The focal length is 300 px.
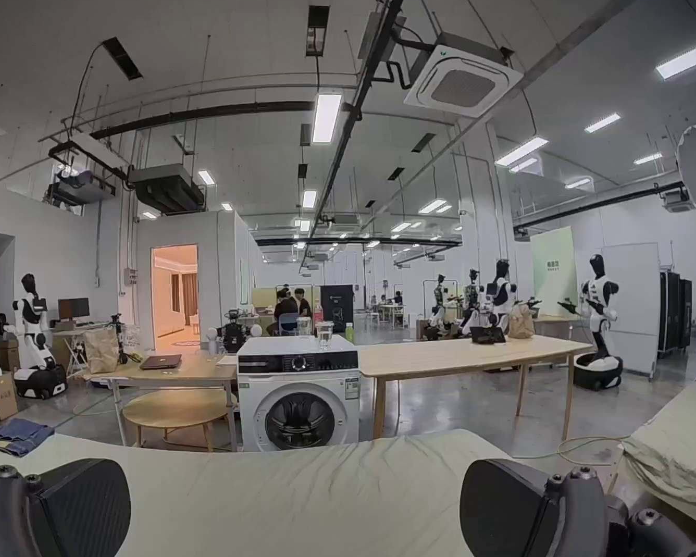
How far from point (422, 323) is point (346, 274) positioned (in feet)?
8.482

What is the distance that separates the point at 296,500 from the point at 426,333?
6.056 m

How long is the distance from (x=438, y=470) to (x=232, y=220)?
6.323 metres

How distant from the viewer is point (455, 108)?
3.103 metres

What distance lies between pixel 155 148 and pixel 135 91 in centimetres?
215.6

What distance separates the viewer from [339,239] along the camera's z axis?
26.574 feet

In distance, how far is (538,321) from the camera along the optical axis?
3.794 m

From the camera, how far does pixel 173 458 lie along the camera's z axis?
2.452ft

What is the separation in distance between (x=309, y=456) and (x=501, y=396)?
280.7 cm

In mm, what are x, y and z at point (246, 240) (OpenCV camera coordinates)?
(-2566, -1003, 7242)

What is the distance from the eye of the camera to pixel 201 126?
223.22 inches

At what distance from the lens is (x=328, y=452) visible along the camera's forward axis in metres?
0.884

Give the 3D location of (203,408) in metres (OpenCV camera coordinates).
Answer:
(-0.871, 0.794, 1.541)

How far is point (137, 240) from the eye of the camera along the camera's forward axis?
5.352 meters

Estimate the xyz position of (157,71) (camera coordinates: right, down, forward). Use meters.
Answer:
(-3.007, -3.752, 3.601)

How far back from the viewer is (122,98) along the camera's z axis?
3.828m

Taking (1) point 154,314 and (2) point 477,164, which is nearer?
(1) point 154,314

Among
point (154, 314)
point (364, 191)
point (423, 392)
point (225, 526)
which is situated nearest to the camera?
point (225, 526)

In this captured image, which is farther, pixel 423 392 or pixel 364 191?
pixel 364 191

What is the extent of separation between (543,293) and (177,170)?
21.483ft

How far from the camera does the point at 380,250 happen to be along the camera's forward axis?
8.328 meters

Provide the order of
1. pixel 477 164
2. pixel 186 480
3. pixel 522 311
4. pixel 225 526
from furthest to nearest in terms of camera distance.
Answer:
pixel 477 164
pixel 522 311
pixel 186 480
pixel 225 526

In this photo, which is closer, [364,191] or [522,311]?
[522,311]
